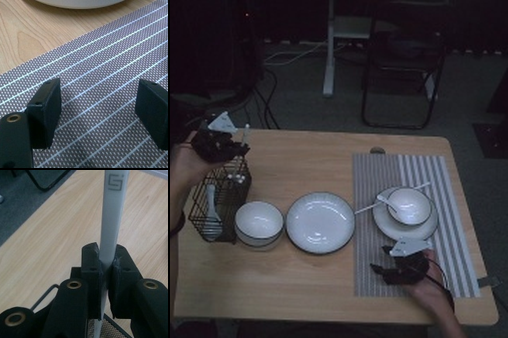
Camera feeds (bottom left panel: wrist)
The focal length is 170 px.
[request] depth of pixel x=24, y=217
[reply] It's roughly 124.3 cm from the lens.
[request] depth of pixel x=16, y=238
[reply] It's roughly 37.4 cm from the lens.
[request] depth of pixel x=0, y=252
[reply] It's roughly 36.8 cm from the lens.
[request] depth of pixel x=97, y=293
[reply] It's roughly 8.2 cm from the lens.
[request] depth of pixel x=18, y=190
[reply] It's roughly 138.1 cm from the lens.
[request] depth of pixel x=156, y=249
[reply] It's roughly 29.3 cm from the lens.
